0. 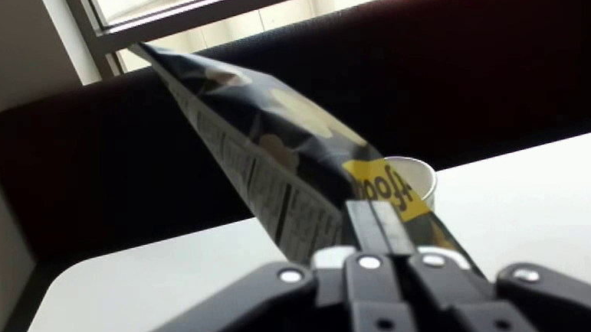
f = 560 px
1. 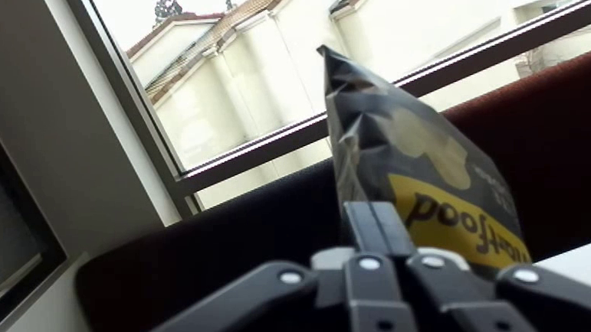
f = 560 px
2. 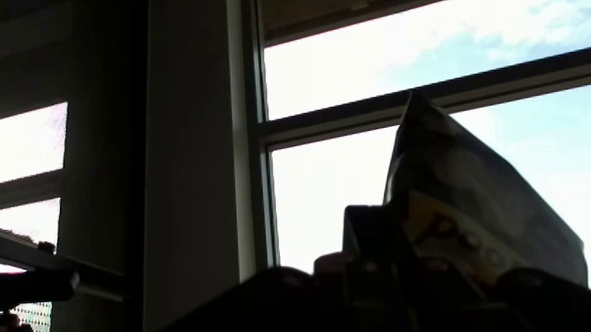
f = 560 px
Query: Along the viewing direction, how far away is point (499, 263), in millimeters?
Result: Approx. 169 mm
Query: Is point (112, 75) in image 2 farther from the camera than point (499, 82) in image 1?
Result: Yes
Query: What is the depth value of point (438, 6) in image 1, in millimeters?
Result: Approx. 1387 mm
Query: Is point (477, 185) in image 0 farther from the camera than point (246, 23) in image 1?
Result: No
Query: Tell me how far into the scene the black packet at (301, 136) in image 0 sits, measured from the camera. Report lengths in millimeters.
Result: Approx. 184 mm
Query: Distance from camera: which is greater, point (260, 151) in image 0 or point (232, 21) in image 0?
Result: Point (232, 21) in image 0
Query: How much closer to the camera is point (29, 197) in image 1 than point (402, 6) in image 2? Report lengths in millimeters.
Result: 559 mm
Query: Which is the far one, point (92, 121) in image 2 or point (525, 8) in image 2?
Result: Point (525, 8) in image 2
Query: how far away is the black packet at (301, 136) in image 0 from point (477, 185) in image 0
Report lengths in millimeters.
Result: Approx. 505 mm
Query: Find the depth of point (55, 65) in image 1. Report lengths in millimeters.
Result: Approx. 1227 mm
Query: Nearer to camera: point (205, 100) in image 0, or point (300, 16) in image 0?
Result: Point (205, 100) in image 0
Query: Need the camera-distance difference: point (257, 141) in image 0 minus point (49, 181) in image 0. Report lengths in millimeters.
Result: Approx. -986 mm
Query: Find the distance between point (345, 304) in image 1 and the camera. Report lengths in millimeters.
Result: Approx. 110 mm
